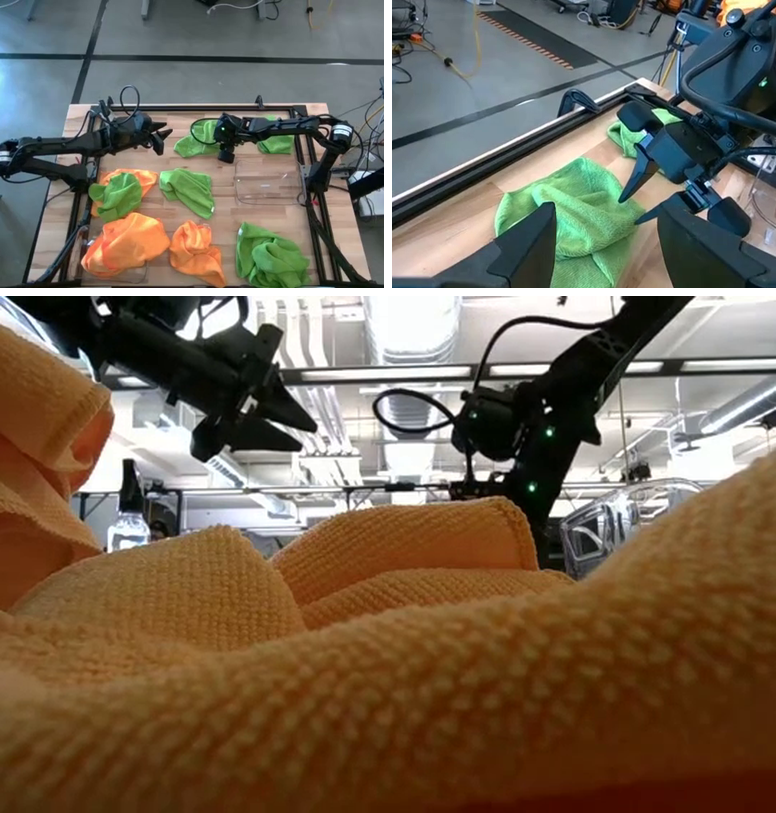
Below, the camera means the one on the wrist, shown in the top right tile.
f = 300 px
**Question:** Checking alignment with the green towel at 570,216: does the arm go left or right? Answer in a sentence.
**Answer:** Relative to the gripper, the green towel at 570,216 is on the left.

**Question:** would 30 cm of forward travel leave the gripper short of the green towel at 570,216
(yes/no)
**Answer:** no

